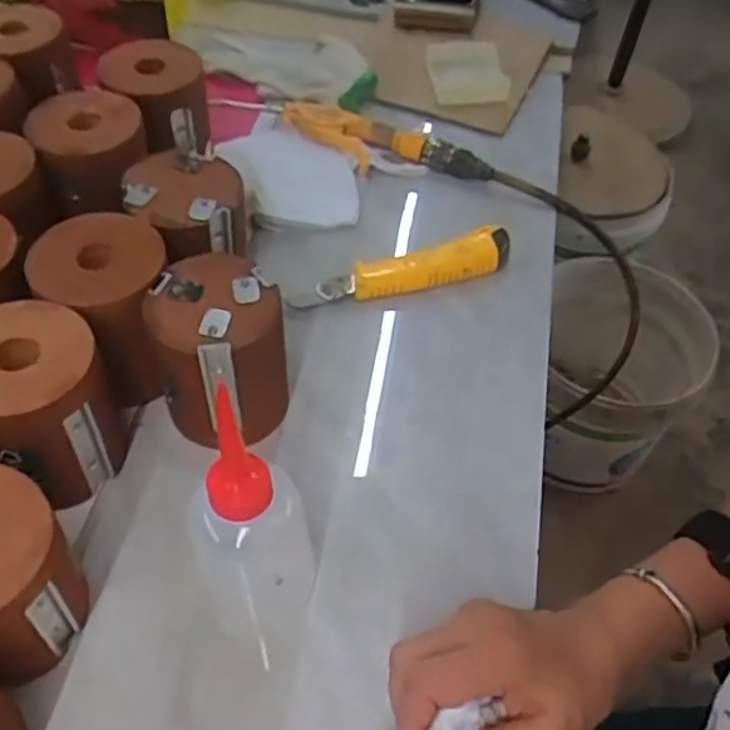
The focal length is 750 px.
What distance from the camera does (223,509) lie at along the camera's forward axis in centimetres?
34.3

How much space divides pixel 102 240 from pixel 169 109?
0.158 m

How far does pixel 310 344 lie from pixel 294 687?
0.769 feet

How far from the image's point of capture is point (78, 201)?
0.551 m

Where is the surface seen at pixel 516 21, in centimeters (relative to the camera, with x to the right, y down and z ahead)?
(16.8, -38.1, 83.8)

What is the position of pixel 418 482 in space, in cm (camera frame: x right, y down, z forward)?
(3.4, 7.5, 48.3)

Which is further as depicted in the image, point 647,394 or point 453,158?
point 647,394

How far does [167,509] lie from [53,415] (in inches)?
4.00

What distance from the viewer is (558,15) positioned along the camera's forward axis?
86.8cm

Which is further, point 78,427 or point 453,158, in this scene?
point 453,158

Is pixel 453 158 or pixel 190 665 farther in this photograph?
pixel 453 158

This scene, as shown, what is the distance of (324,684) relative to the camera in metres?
0.400

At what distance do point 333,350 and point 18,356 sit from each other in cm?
21.5

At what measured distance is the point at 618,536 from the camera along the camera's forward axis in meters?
1.304

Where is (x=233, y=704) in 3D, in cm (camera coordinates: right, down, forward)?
(-6.8, 17.7, 39.3)

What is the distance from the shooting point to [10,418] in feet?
1.248

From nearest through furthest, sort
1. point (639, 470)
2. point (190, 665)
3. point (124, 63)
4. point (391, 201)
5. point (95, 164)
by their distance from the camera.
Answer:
1. point (190, 665)
2. point (95, 164)
3. point (124, 63)
4. point (391, 201)
5. point (639, 470)

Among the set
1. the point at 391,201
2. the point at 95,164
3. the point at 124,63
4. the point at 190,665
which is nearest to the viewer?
the point at 190,665

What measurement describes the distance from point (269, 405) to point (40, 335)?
13.8cm

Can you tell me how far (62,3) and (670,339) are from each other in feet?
3.547

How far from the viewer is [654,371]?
4.509 feet

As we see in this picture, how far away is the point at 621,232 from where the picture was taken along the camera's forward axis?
4.657 feet

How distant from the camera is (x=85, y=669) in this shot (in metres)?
0.397
